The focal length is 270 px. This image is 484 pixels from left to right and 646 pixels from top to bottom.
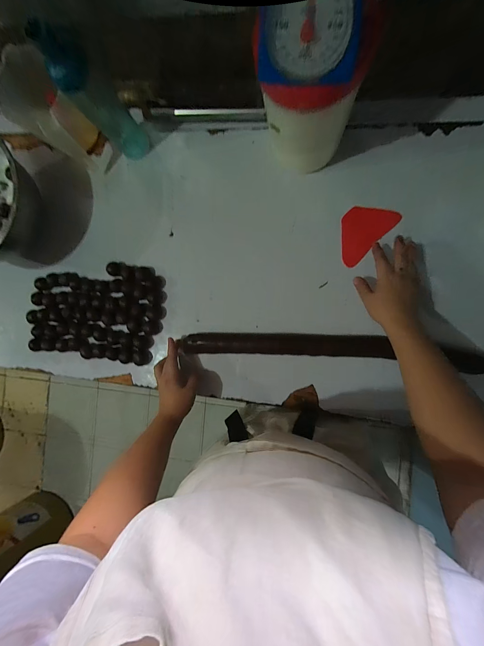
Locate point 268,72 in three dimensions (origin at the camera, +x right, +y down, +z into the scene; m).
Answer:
(0.035, -0.333, 0.362)

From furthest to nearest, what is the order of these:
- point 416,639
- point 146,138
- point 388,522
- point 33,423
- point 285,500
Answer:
point 33,423 > point 146,138 > point 285,500 > point 388,522 > point 416,639

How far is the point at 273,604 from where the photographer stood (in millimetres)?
170

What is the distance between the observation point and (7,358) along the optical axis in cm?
73.1

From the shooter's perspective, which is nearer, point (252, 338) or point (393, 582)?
point (393, 582)

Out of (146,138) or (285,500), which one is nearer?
(285,500)

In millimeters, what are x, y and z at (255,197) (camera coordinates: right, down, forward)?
(29, -277, 597)

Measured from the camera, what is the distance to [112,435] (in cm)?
144.0

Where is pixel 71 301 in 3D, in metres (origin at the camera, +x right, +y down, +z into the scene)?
(-0.418, -0.053, 0.666)

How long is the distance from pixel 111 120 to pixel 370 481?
832mm

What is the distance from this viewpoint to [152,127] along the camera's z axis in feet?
2.101

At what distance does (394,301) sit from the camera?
457mm

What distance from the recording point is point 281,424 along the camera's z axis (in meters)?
0.457

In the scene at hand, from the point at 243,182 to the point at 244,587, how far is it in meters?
0.647

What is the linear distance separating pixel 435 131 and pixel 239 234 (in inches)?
16.97

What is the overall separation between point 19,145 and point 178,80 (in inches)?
18.93

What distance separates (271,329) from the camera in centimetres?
59.2

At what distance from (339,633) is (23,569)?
0.935ft

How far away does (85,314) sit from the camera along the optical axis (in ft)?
2.142

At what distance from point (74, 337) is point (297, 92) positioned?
656 mm

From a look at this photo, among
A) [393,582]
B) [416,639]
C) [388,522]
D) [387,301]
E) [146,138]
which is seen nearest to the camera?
[416,639]

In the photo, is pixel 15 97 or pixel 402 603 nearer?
pixel 402 603

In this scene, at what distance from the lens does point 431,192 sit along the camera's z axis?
0.540 meters
